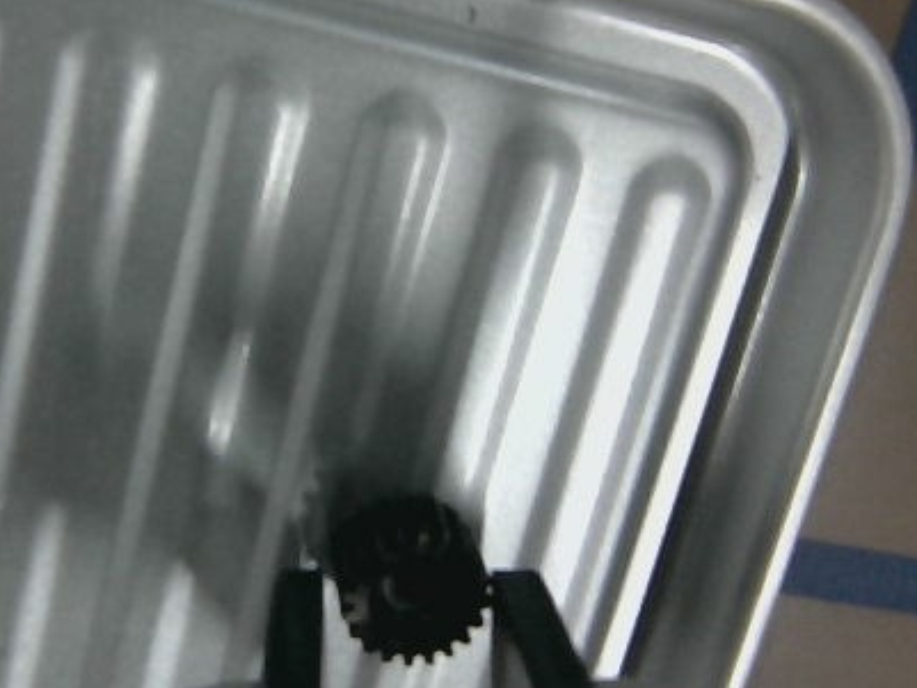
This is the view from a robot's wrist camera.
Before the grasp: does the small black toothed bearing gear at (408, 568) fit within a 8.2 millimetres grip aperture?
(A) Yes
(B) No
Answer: B
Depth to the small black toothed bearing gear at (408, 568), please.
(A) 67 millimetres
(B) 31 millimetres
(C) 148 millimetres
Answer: C
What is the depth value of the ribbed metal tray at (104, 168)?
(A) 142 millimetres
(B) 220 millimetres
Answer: A
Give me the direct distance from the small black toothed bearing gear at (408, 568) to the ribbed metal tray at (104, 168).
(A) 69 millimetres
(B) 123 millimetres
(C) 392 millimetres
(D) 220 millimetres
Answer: A
